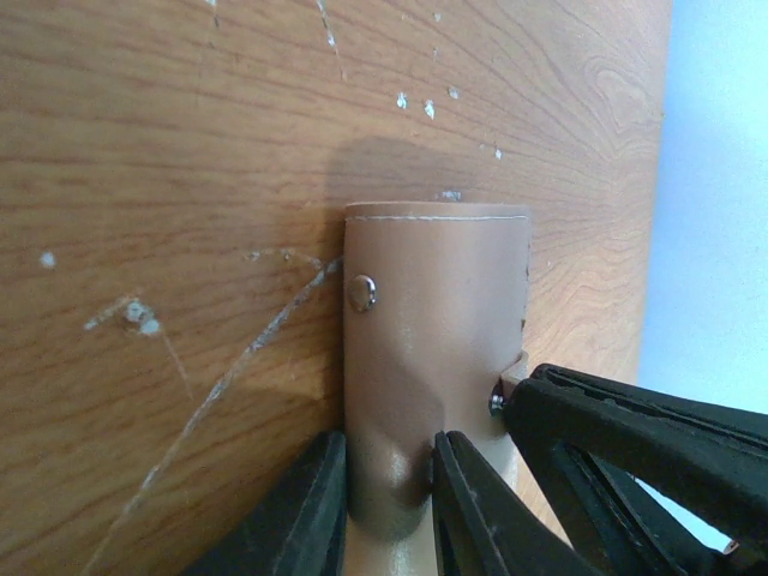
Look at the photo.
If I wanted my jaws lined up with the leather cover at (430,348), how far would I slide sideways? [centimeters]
0.8 cm to the right.
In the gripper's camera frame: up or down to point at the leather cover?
Up.
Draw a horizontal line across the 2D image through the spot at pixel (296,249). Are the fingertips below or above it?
Below.
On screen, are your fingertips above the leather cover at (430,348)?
No.
